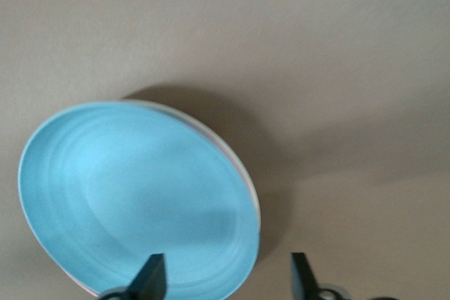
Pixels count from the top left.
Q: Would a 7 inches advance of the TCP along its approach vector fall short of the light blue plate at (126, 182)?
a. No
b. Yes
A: a
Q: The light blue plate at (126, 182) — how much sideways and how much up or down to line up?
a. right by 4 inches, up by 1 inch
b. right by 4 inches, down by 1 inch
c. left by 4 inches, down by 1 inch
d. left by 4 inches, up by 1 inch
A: d
